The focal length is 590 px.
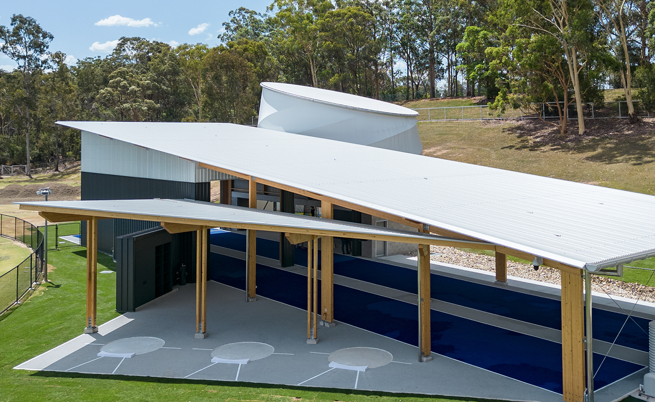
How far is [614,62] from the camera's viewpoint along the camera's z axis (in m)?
40.0

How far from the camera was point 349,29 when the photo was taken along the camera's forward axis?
72.6 m

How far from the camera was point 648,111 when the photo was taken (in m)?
41.6

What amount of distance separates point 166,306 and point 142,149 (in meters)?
7.63

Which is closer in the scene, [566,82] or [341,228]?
[341,228]

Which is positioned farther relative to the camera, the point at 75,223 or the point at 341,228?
the point at 75,223

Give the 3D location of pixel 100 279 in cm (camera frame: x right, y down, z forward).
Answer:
(-857, 298, 2289)

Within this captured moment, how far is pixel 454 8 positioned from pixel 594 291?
198 ft

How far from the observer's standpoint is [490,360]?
44.1 ft

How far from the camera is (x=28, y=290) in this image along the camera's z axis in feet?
70.4

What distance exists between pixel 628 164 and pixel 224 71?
48.1 metres

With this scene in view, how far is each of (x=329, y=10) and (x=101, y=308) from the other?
61975 millimetres

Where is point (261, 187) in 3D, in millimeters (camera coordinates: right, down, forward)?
(-3519, -740, 32022)

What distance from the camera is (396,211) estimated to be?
42.2ft

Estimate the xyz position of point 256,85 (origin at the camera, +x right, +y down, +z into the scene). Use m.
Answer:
(-8.55, -14.01, 72.67)

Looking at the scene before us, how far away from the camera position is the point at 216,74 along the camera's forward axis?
69.6 m

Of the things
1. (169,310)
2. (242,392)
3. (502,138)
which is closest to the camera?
(242,392)

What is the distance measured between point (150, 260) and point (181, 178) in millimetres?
3667

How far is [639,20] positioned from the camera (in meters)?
49.6

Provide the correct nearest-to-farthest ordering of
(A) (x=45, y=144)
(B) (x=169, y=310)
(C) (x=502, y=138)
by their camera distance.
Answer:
(B) (x=169, y=310)
(C) (x=502, y=138)
(A) (x=45, y=144)

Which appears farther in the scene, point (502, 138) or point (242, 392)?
point (502, 138)

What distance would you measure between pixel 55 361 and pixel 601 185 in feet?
92.9

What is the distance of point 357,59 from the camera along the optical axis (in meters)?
78.0
